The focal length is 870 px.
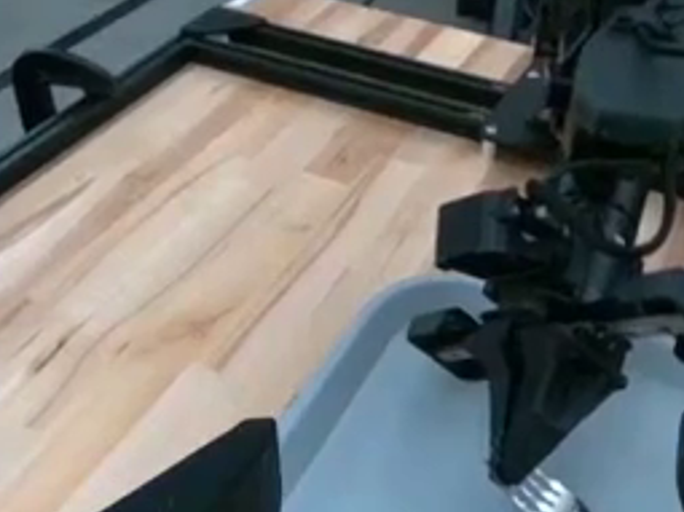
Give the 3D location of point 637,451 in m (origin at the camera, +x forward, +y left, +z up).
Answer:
(0.496, -0.174, -0.115)

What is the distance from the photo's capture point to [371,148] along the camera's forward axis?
29.40 inches

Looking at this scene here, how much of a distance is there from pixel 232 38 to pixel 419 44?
0.19m

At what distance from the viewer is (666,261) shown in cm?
63.1

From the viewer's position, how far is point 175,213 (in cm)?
67.7

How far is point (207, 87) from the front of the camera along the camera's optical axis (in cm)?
82.5

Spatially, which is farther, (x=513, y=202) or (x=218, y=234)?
(x=218, y=234)

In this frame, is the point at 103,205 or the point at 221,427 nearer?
the point at 221,427

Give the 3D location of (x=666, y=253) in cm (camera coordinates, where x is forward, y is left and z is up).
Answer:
(64.0, -24.5, 0.2)

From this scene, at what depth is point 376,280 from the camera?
2.019 feet

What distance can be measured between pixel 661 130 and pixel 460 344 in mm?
169

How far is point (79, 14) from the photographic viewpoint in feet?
9.90

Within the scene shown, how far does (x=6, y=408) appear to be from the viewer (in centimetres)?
52.6

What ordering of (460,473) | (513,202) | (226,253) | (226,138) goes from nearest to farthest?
(513,202), (460,473), (226,253), (226,138)

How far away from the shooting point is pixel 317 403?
505 millimetres

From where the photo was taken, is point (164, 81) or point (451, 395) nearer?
point (451, 395)

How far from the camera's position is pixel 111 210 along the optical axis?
0.68 m

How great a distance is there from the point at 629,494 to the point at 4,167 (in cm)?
52.1

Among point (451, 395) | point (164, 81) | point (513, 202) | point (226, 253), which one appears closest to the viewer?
point (513, 202)

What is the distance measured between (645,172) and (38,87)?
56.7 centimetres

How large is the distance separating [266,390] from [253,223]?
169 mm

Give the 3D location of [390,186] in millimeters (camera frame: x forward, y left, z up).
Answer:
(704, -40, 55)

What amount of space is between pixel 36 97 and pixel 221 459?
30.40 inches
